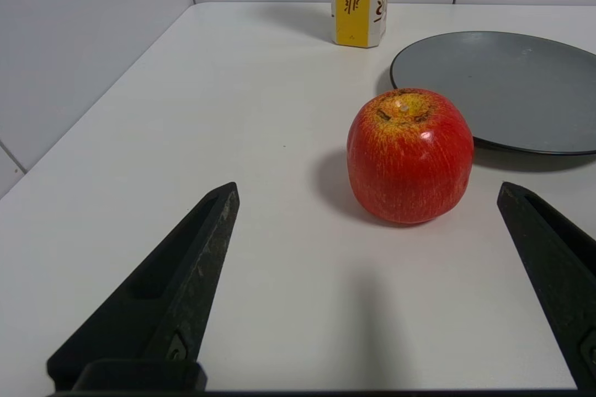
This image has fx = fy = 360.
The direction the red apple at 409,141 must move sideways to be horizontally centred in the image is left.
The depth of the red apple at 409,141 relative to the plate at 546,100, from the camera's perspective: closer.
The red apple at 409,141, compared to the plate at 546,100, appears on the left side in the image.
